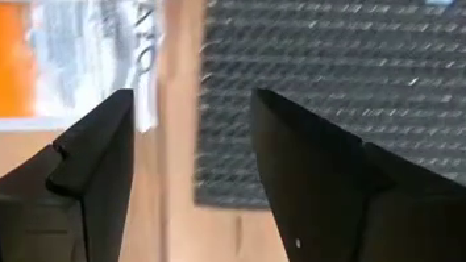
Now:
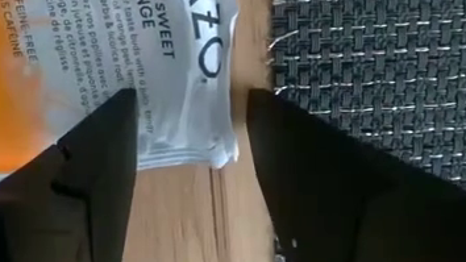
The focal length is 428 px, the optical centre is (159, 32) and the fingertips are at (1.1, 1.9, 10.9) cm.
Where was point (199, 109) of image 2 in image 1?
[136, 90]
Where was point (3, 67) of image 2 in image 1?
[13, 52]
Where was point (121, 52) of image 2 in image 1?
[88, 51]
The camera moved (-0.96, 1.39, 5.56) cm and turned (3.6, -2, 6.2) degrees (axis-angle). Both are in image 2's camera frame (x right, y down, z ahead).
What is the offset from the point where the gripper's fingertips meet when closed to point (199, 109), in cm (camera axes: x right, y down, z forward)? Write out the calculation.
Same point in image 1: (136, 90)
Lens distortion: small
Corrected for the turn = (136, 90) rotated by (-3.6, 2, -6.2) degrees = (159, 119)
Disparity in x = 159 - 199 = -40 px
Pixels from centre = 159 - 159 = 0 px
Depth = (focal length * move right - pixels from centre * move ahead) / disparity = (428 * (-0.96) - 0 * 5.56) / (-40) = (-410.88 - 0) / (-40) = -410.88 / (-40) = 10.3 cm
Right of the camera = (x - centre x) * depth / focal length = (199 - 159) * 10.3 / 428 = 1.0 cm
Down from the camera = (y - centre y) * depth / focal length = (109 - 32) * 10.3 / 428 = 1.9 cm
From the fingertips = (right, down, depth) - fingertips = (1.0, 1.9, 10.3) - (1.1, 1.9, 10.9) = (-0.1, 0.0, -0.6) cm
Is that point where the fingertips would close? yes
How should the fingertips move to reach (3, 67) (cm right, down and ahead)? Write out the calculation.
Same point in image 1: (13, 52)
Lens distortion: small
Corrected for the turn = (13, 52) rotated by (-3.6, 2, -6.2) degrees = (33, 93)
Disparity in x = 33 - 3 = 30 px
Pixels from centre = 33 - 159 = -126 px
Depth = (focal length * move right - pixels from centre * move ahead) / disparity = (428 * (-0.96) - (-126) * 5.56) / 30 = (-410.88 - (-700.56)) / 30 = 289.68 / 30 = 9.7 cm
Right of the camera = (x - centre x) * depth / focal length = (3 - 159) * 9.7 / 428 = -3.5 cm
Down from the camera = (y - centre y) * depth / focal length = (67 - 32) * 9.7 / 428 = 0.8 cm
From the fingertips = (right, down, depth) - fingertips = (-3.5, 0.8, 9.7) - (1.1, 1.9, 10.9) = (-4.6, -1.1, -1.2) cm
Is that point where the fingertips would close? maybe
